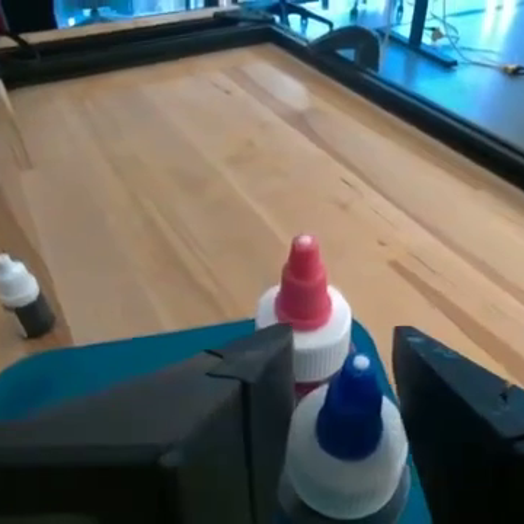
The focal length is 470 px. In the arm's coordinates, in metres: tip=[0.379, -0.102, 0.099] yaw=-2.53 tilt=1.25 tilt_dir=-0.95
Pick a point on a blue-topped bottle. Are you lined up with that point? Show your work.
Blue-topped bottle: pixel (350, 424)
Going straight down, the gripper lands at: (350, 342)
Error right in the picture ≈ -0.002 m
Error up in the picture ≈ -0.023 m
Picture right, in the arm's axes = (cos(yaw), sin(yaw)) = (cos(-2.53), sin(-2.53)) = (-0.819, -0.574)
Picture up, in the arm's axes = (-sin(yaw), cos(yaw)) = (0.574, -0.819)
Move = error right * picture right + error up * picture up = -0.002 * (-0.819, -0.574) + (-0.023) * (0.574, -0.819) = (-0.012, 0.020) m
New position = tip + move = (0.379, -0.102) + (-0.012, 0.020) = (0.367, -0.082) m
Distance to move = sqrt((-0.012)^2 + 0.020^2) = 0.023 m
Lined up (within 0.02 m)? 0.023 >= 0.02, so no
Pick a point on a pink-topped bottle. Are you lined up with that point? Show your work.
Pink-topped bottle: pixel (303, 297)
Going straight down, the gripper lands at: (350, 342)
Error right in the picture ≈ -0.010 m
Error up in the picture ≈ 0.006 m
Picture right, in the arm's axes = (cos(yaw), sin(yaw)) = (cos(-2.53), sin(-2.53)) = (-0.819, -0.574)
Picture up, in the arm's axes = (-sin(yaw), cos(yaw)) = (0.574, -0.819)
Move = error right * picture right + error up * picture up = -0.010 * (-0.819, -0.574) + 0.006 * (0.574, -0.819) = (0.012, 0.001) m
New position = tip + move = (0.379, -0.102) + (0.012, 0.001) = (0.391, -0.101) m
Distance to move = sqrt(0.012^2 + 0.001^2) = 0.012 m
Lined up (within 0.02 m)? 0.012 < 0.02, so yes
